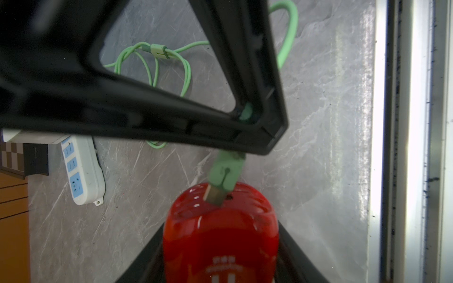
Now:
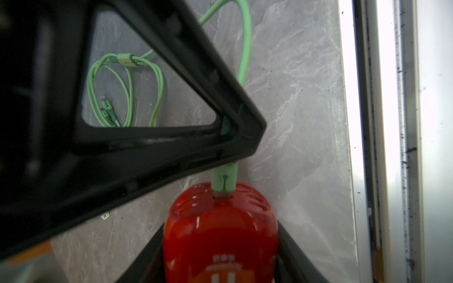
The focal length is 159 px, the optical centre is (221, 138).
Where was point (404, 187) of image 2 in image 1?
[422, 217]
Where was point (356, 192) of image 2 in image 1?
[372, 214]
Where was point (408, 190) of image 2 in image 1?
[426, 220]
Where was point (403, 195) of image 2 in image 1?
[421, 225]
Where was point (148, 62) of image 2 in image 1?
[180, 57]
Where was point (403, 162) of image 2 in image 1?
[423, 190]
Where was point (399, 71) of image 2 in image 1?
[427, 102]
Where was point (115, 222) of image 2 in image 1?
[108, 211]
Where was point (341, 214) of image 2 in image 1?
[355, 234]
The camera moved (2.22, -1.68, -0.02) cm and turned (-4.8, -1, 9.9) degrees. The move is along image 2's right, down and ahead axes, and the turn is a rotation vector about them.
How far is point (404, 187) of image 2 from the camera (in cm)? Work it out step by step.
In image 1: (422, 217)
Lens distortion: small, but non-square pixels can throw off triangulation
Depth ≈ 11.6 cm
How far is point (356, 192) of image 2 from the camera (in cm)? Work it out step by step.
In image 1: (372, 214)
Lens distortion: small, but non-square pixels can throw off triangulation
Depth ≈ 12.9 cm
